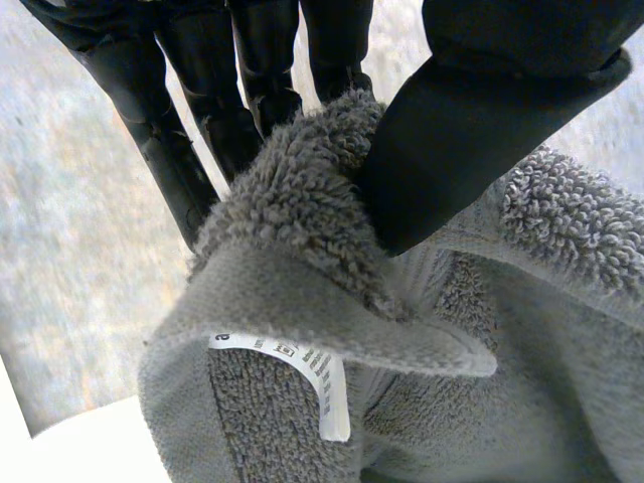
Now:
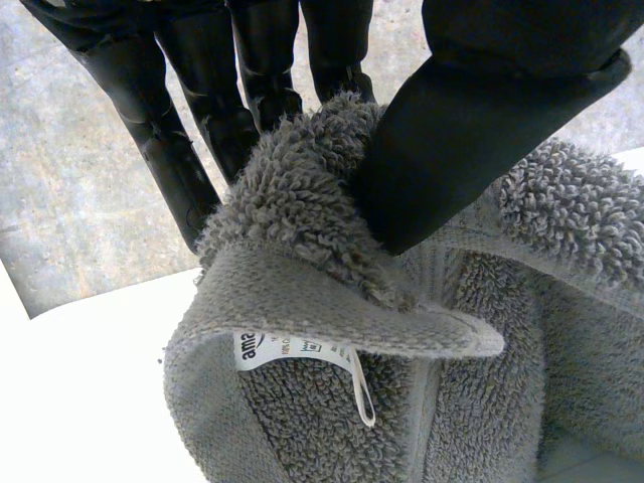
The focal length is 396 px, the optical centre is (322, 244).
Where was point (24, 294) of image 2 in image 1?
[28, 411]
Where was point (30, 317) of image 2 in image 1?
[32, 435]
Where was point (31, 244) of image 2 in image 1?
[40, 360]
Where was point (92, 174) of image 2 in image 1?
[103, 291]
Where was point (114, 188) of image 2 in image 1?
[123, 301]
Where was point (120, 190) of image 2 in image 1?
[129, 305]
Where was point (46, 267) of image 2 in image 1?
[53, 383]
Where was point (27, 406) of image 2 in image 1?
out of view
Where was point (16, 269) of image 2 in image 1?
[23, 386]
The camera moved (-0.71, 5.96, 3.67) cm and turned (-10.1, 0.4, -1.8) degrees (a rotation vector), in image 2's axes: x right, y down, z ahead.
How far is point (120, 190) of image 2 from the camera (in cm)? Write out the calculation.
Match in image 1: (129, 305)
Lens distortion: small
Without the rotation = (129, 305) rotated by (10.1, -0.4, 1.8) degrees = (127, 229)
Parallax in y = 229 - 190 = 39 px
Pixels from centre = 229 - 244 = -15 px
Depth = (focal length · move down - pixels from centre · move ahead) / parallax = (396 · 5.96 - (-15) · 3.67) / 39 = (2360.16 - (-55.05)) / 39 = 2415.21 / 39 = 61.9 cm
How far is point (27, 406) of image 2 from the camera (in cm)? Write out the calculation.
Match in image 1: out of view, so can't triangulate
Depth by eye ≈ 41.5 cm
